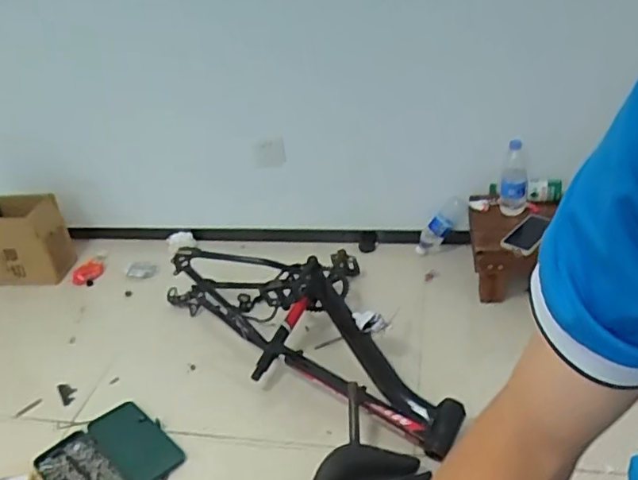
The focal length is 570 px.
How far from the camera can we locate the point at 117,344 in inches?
59.93

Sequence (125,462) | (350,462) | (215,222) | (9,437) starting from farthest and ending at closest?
(215,222), (9,437), (125,462), (350,462)

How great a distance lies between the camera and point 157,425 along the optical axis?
1294mm

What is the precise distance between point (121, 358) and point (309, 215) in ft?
2.25

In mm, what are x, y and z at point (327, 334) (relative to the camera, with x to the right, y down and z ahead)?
(22, 248, 1485)

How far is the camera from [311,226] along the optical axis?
1828mm

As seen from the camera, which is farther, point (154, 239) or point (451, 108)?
point (154, 239)

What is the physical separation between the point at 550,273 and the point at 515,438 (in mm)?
104

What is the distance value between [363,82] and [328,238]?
730 millimetres

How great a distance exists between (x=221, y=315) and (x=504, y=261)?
29.65 inches

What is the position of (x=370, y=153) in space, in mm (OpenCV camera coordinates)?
(138, -233, 1539)

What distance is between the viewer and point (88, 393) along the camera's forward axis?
1394 mm

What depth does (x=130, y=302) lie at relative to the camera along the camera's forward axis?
1681mm

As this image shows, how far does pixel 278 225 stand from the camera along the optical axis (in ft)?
6.02

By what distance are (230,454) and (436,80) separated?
1000mm

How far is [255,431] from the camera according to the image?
4.296ft

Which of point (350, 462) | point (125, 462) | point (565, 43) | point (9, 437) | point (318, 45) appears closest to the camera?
point (318, 45)

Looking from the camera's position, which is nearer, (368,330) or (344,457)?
(344,457)

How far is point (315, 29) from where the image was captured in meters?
0.87

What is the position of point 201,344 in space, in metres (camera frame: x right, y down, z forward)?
(-0.320, 0.285, 1.555)

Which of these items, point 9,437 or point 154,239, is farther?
point 154,239

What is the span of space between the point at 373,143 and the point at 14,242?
43.61 inches

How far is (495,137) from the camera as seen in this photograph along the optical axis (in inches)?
68.24
